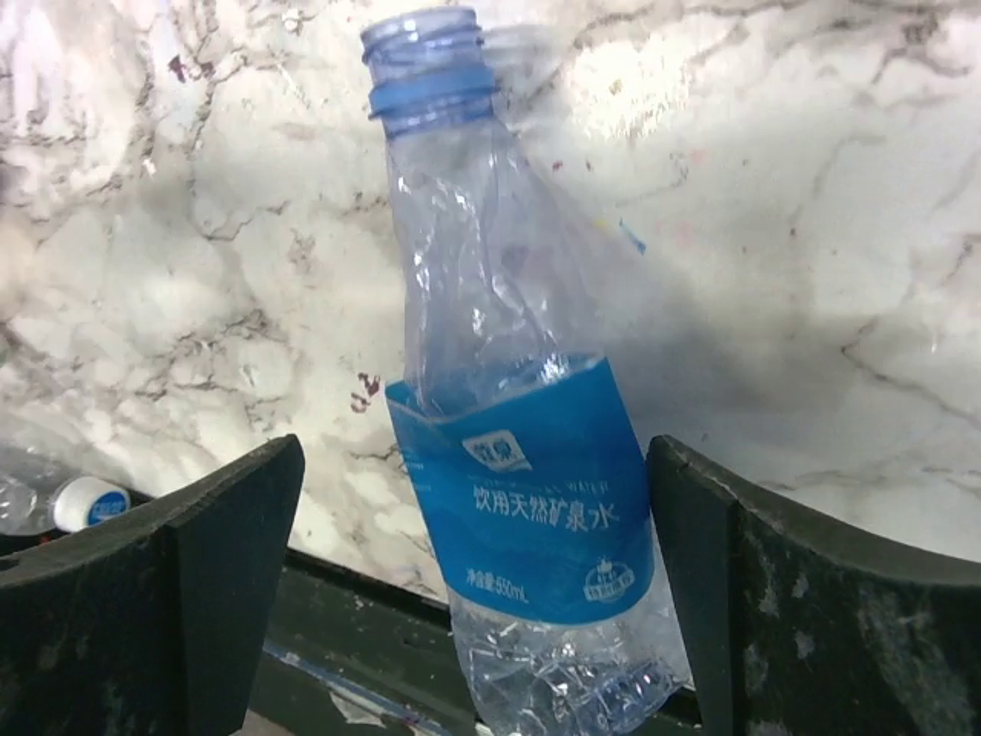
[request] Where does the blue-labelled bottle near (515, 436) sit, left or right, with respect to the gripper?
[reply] right
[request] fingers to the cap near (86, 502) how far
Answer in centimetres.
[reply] 28.8 centimetres
